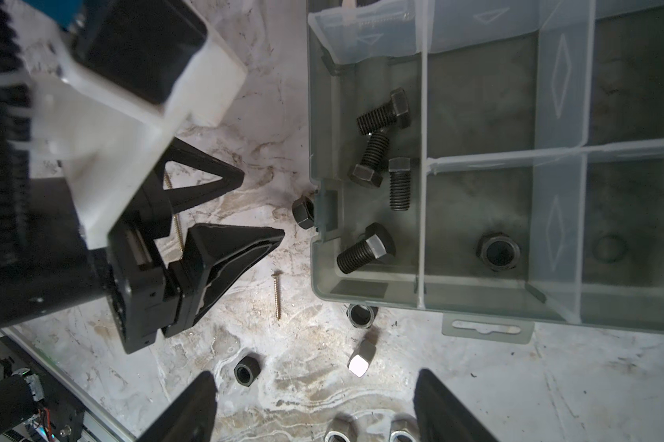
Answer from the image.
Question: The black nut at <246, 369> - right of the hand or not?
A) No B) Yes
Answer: A

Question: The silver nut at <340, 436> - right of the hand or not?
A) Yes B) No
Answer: A

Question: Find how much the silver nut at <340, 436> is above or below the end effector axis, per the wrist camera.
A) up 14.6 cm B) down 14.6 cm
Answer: B

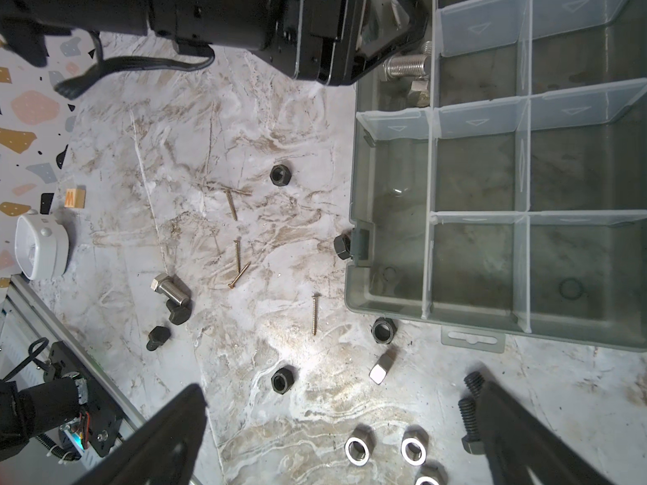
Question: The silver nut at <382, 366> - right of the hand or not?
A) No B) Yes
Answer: B

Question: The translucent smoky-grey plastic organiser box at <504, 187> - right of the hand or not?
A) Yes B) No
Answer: A

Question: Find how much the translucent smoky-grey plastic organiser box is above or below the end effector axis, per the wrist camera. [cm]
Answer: up 1.7 cm

